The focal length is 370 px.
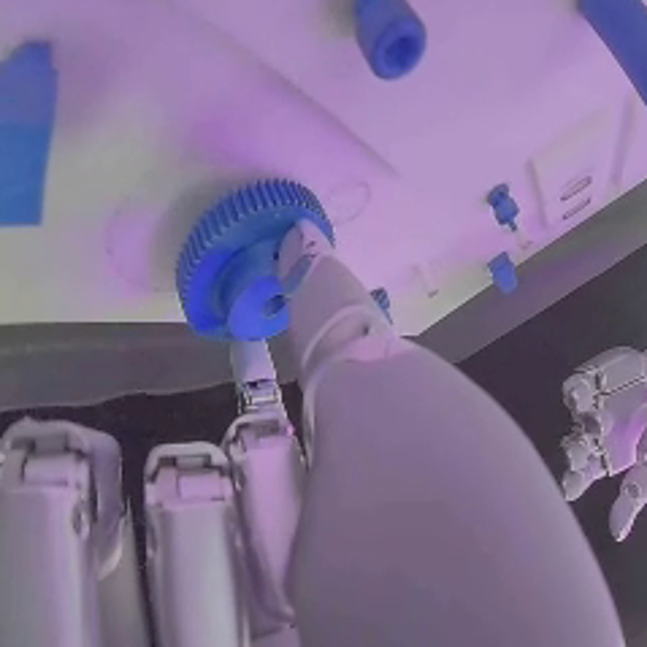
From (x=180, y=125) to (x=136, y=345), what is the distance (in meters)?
0.119

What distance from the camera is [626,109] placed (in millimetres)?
155

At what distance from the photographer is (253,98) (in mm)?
96

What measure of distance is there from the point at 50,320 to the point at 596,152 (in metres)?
0.291

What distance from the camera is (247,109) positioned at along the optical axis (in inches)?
3.89

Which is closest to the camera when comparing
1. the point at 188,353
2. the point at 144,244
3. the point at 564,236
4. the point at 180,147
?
the point at 180,147

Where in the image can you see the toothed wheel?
(242, 255)

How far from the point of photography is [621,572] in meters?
0.787

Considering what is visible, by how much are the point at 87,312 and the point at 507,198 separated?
8.34 inches

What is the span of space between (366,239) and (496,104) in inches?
3.27

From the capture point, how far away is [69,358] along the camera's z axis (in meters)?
0.163

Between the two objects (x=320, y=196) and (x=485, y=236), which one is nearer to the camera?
(x=320, y=196)

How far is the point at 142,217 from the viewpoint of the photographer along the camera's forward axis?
113 millimetres

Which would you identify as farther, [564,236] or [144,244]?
[564,236]

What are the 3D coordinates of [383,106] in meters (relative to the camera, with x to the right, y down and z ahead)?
(0.018, -0.055, 0.108)

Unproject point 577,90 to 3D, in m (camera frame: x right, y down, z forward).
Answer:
(0.113, -0.092, 0.135)

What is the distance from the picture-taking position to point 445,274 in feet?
0.909

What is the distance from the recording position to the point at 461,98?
11.8cm
